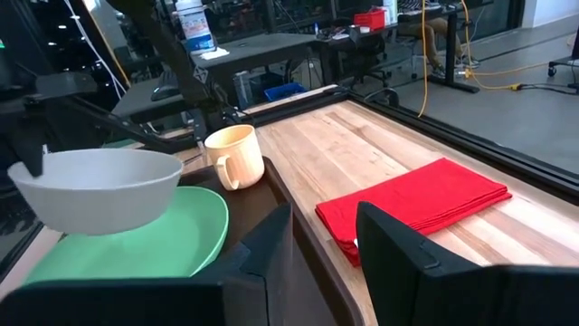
Quick one, camera's view: which side of the tan mug is farther from the gripper, left or right?

left

If the camera image were accidentally flipped horizontally twice, which side of the gripper would the tan mug be on, left or right?

left

